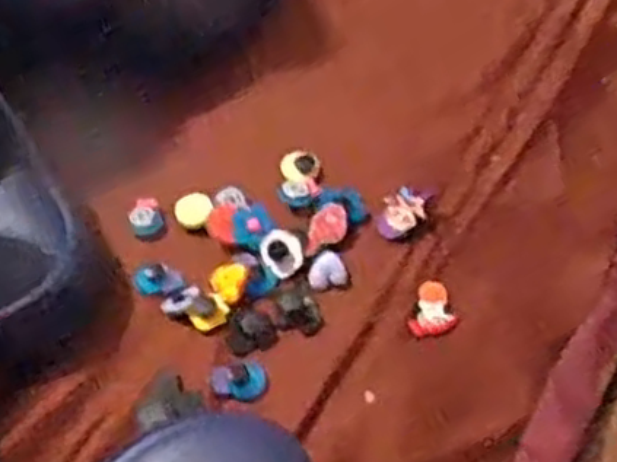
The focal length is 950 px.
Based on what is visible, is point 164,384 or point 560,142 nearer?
point 164,384

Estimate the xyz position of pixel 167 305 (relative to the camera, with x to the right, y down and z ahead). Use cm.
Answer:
(-7.1, 3.7, 47.3)

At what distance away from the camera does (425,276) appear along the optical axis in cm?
48.7

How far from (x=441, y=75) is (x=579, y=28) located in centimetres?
8.8

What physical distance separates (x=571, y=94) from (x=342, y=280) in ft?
0.61

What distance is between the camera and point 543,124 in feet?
1.79

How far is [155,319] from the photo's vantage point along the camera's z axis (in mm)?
471

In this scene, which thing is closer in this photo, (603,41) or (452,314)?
(452,314)

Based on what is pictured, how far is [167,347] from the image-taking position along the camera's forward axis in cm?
46.3

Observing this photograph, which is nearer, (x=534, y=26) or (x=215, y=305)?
(x=215, y=305)

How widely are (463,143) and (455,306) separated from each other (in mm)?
109

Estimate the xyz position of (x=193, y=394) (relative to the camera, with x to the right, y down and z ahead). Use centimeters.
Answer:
(-5.5, 7.7, 44.9)

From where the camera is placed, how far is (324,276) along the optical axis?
0.48 metres

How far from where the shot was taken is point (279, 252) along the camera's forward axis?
49.1 cm

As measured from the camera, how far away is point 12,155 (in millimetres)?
478

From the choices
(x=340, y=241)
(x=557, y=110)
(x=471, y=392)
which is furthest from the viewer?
(x=557, y=110)

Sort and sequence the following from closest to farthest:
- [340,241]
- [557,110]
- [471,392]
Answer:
[471,392] → [340,241] → [557,110]

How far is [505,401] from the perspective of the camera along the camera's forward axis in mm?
438

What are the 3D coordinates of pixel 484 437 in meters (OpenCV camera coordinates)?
(0.077, 0.091, 0.429)

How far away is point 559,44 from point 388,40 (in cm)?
10.5

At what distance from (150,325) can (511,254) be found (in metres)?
0.18

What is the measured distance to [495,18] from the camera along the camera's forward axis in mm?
609

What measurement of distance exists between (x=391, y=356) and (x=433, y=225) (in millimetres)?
82
